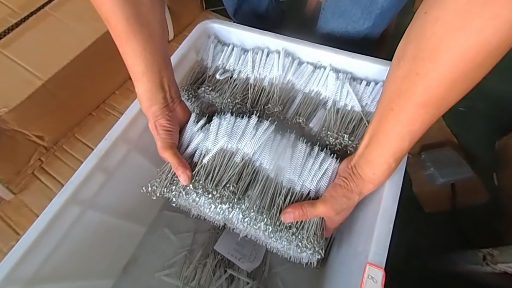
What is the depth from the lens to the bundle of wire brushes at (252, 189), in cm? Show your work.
Edges: (159, 171), (325, 248)
Actual span parallel to the image plane ≈ 29.0 cm
Apparent span = √((325 - 159)² + (248 - 171)²) = 183 px
Focal length ≈ 240 px
Distance from the camera = focal length · actual span / apparent span = 240 · 29.0 / 183 = 38.0 cm
